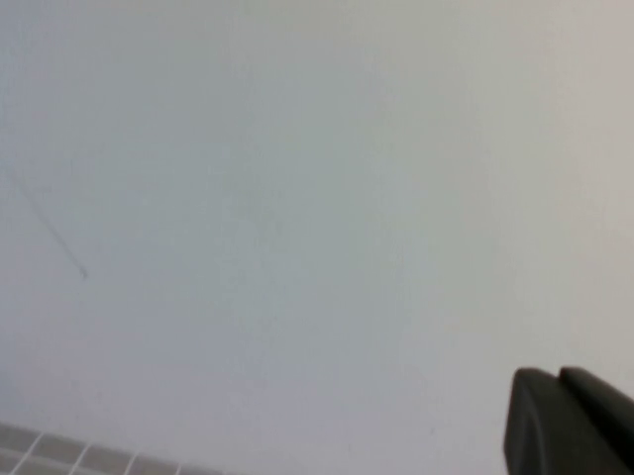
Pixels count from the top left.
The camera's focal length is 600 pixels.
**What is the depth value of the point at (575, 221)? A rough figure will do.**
Around 54 centimeters.

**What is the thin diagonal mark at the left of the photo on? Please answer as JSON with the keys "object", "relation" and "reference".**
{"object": "thin diagonal mark", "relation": "on", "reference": "pale surface"}

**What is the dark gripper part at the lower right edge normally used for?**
Grasping and holding objects

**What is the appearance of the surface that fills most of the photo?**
It is a smooth, pale, mostly plain surface.

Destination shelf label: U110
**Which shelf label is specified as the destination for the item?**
U110

